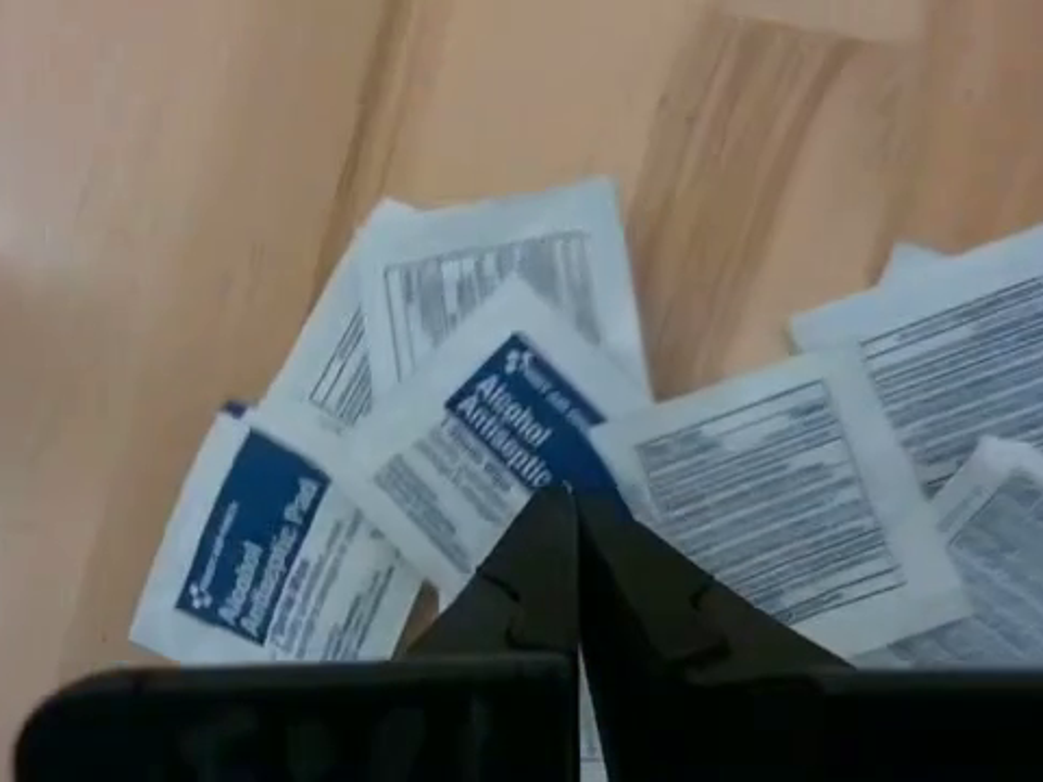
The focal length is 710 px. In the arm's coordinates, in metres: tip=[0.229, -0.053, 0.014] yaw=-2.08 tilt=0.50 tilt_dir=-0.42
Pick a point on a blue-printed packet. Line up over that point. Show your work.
Blue-printed packet: at (492, 424)
Where the gripper would land: (578, 517)
Error right in the image ≈ -0.015 m
Error up in the image ≈ 0.015 m
Image right, in the arm's axes = (cos(yaw), sin(yaw)) = (cos(-2.08), sin(-2.08)) = (-0.487, -0.873)
Image up, in the arm's axes = (-sin(yaw), cos(yaw)) = (0.873, -0.487)
Move = error right × image right + error up × image up = -0.015 × (-0.487, -0.873) + 0.015 × (0.873, -0.487) = (0.020, 0.006) m
Goal = tip + move = (0.229, -0.053) + (0.020, 0.006) = (0.249, -0.047) m
Distance to move = √(0.020² + 0.006²) = 0.021 m
Already lined up (within 0.02 m)? 0.021 ≥ 0.02, so no
